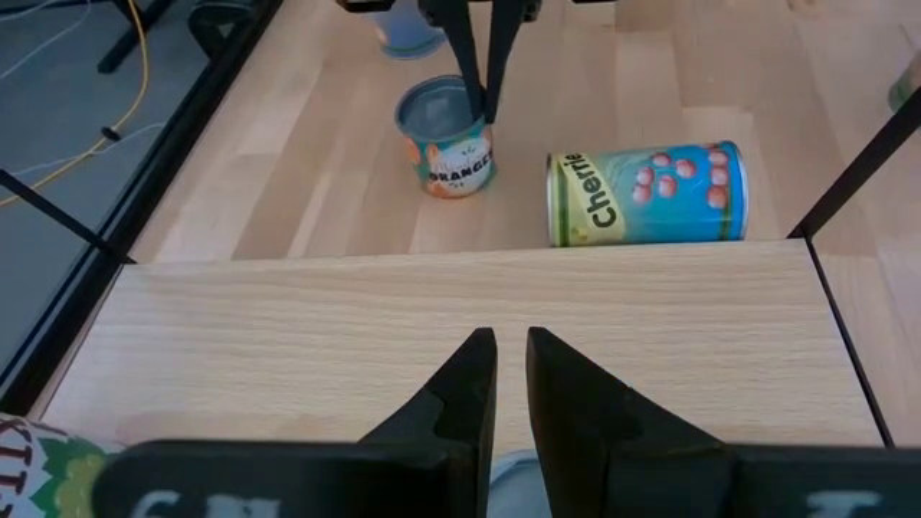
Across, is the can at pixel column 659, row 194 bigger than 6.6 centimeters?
No.
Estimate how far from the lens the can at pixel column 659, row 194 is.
Looks like 23.8 centimeters.
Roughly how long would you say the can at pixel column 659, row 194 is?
It comes to about 9.8 centimeters.
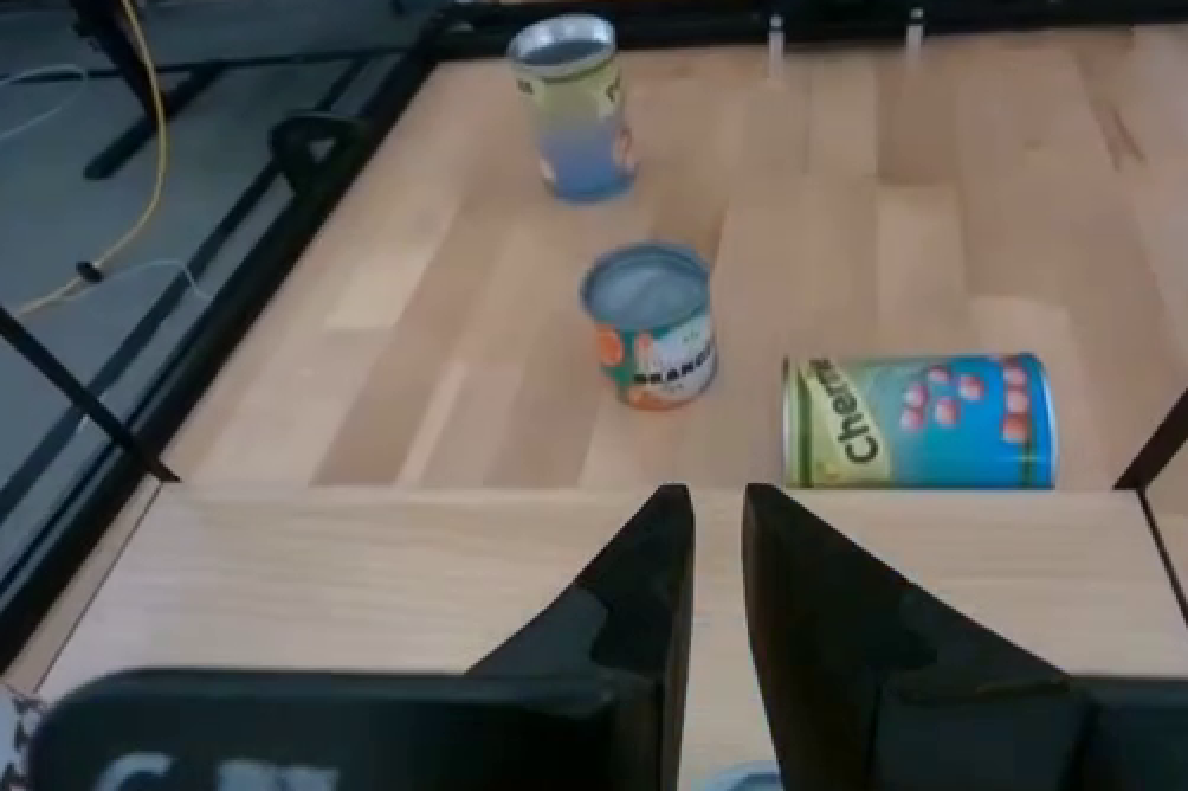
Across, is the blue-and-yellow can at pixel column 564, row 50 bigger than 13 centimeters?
No.
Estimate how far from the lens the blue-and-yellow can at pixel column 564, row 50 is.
Looks like 47.0 centimeters.
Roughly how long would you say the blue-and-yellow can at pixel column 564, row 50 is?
It comes to about 11.4 centimeters.
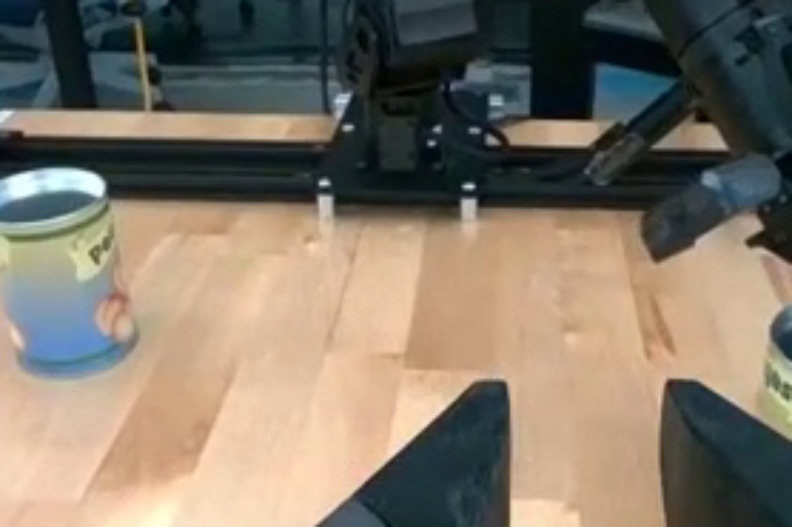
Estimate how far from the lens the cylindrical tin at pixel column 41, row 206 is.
Looks like 49.2 centimeters.
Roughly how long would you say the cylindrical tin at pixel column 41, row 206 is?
It comes to about 11.5 centimeters.
